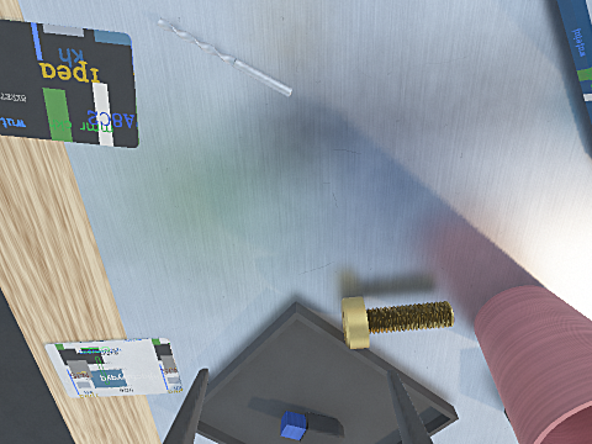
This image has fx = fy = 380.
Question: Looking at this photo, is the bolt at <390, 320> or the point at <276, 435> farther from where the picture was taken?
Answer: The point at <276, 435>

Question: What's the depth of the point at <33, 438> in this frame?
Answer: 1355 mm

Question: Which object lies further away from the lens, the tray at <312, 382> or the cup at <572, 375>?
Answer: The tray

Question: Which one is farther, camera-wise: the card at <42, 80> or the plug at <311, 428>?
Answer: The plug

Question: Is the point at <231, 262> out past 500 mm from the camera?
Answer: No

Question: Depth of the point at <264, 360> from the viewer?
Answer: 263 mm

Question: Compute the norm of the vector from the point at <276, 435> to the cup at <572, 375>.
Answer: 213 mm

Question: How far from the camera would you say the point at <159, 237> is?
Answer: 220 mm

